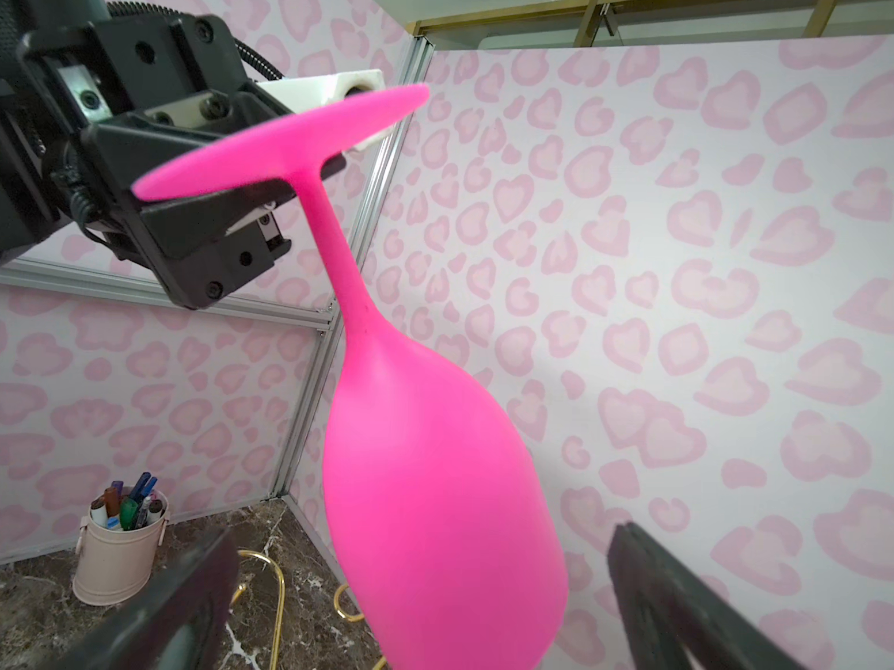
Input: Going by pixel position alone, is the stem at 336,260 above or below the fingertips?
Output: Above.
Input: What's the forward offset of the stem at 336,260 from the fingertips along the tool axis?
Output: Roughly 4.4 centimetres.
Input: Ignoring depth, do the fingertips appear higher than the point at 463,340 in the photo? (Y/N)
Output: N.
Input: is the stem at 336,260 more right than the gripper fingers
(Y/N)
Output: N
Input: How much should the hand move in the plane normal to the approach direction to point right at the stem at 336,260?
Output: Left 2.2 centimetres / up 5.4 centimetres.
